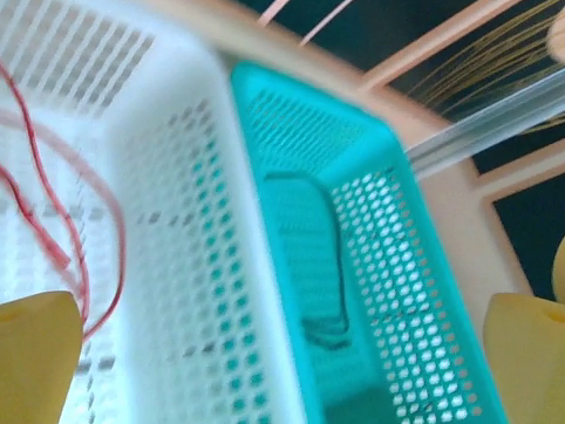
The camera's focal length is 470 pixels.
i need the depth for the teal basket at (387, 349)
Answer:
47 centimeters
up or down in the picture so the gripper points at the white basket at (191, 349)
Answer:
down
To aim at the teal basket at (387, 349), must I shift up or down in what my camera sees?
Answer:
down
